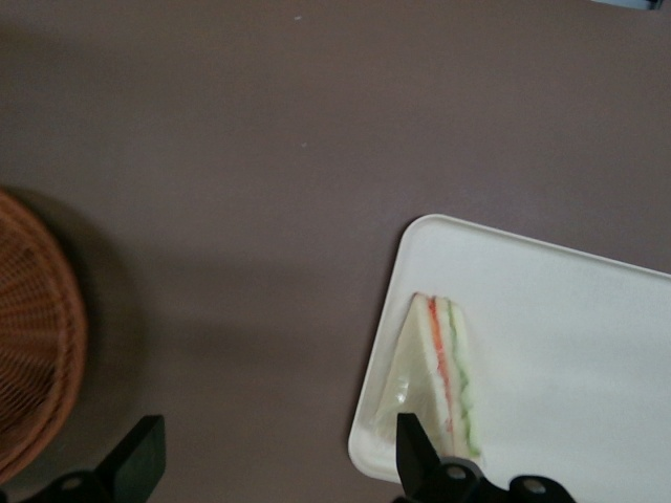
What's the camera's distance to the tray at (566, 346)? (Unit: inches) Round it.
Answer:
Roughly 16 in.
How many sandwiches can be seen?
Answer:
Just one.
camera to pixel (464, 160) distance pls
(Unit: inches) Round it.
Answer:
Roughly 16 in.
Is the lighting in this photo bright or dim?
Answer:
The lighting is fairly dim.
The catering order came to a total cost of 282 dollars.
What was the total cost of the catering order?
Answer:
The catering order cost 282 dollars.
what depth is the basket at (37, 335) at
(Unit: inches) Round it.
Answer:
Roughly 15 in.
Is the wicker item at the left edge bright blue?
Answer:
No, it's reddish-brown.
